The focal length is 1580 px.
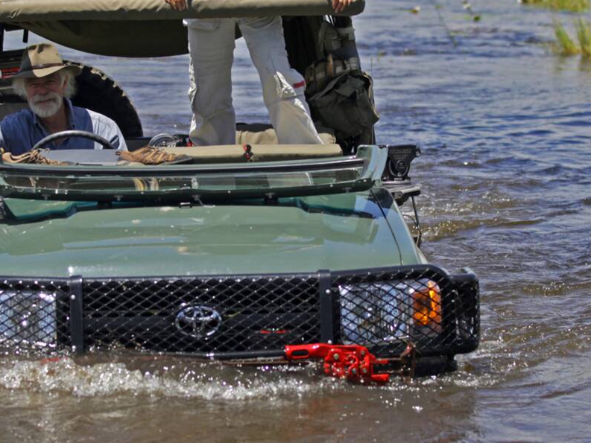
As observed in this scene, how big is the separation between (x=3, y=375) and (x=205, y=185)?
1116 mm

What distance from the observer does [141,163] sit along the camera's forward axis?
6.10m

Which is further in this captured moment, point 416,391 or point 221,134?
point 221,134

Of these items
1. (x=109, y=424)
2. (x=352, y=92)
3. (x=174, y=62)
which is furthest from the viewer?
(x=174, y=62)

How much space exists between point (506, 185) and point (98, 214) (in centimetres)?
513

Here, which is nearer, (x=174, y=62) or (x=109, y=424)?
(x=109, y=424)

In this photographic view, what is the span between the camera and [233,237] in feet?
18.5

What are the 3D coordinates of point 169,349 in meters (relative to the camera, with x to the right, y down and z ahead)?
(-0.43, 0.43, 5.34)

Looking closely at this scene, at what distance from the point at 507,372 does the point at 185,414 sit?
149 centimetres

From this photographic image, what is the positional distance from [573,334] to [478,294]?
1.65 meters

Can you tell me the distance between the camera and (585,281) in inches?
316

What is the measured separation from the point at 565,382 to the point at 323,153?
4.31ft

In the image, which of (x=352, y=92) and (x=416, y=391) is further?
(x=352, y=92)

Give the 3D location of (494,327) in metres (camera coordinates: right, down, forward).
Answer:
(0.89, 0.48, 7.15)

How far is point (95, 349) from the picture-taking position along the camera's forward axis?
5343 mm

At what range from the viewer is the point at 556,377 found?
20.7ft

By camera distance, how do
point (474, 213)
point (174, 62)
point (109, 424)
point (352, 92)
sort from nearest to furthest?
point (109, 424), point (352, 92), point (474, 213), point (174, 62)

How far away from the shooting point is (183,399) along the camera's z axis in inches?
219

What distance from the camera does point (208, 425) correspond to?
5.41 metres

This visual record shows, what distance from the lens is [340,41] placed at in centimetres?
727

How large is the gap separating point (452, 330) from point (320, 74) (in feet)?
6.99

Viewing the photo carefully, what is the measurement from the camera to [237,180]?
603 centimetres

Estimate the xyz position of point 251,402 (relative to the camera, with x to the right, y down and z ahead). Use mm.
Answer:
(-156, 641, 5599)
